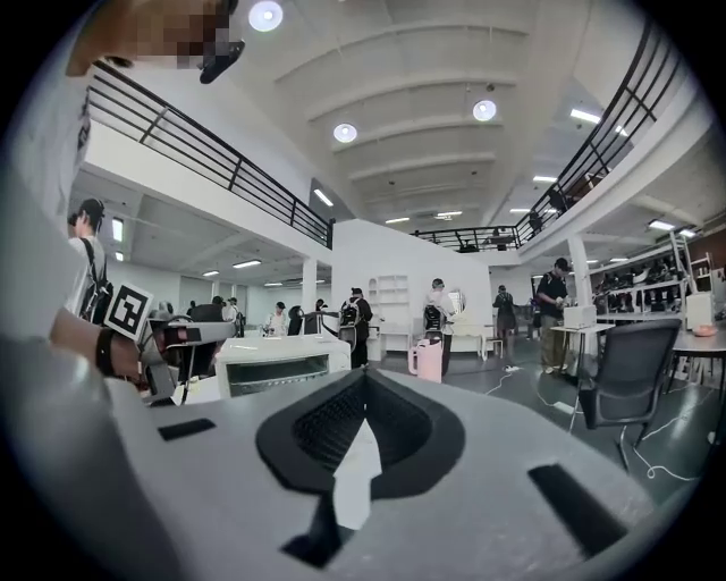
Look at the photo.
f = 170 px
Who's closer to the camera, point [397, 331] or point [335, 161]? Tell me briefly.
Pretty sure it's point [397, 331].
depth check: point [401, 145] vs point [307, 310], which is farther
Tell me briefly.
Point [401, 145] lies farther out.
Say the depth of point [461, 159]. Tell me briefly.
It's about 4.65 m away.
Could you check which is nearer to the camera, point [318, 234] or point [484, 301]? Tell me briefly.
That would be point [484, 301].
